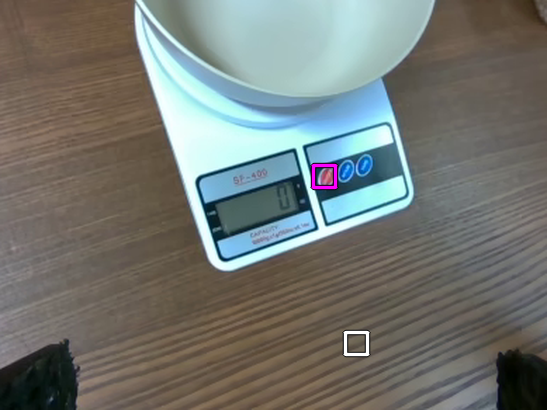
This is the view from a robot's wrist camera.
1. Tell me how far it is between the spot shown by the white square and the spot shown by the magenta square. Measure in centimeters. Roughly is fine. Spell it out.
Twelve centimetres.
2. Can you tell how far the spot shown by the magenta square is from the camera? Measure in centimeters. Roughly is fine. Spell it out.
Thirty centimetres.
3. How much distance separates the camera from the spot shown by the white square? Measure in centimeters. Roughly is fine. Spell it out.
Thirty-one centimetres.
